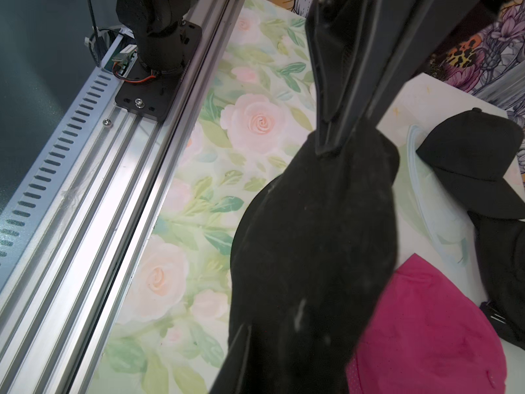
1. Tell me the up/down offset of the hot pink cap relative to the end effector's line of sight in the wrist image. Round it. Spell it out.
fifteen centimetres down
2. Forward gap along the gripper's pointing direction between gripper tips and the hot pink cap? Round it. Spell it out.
nine centimetres
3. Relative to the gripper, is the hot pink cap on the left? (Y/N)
N
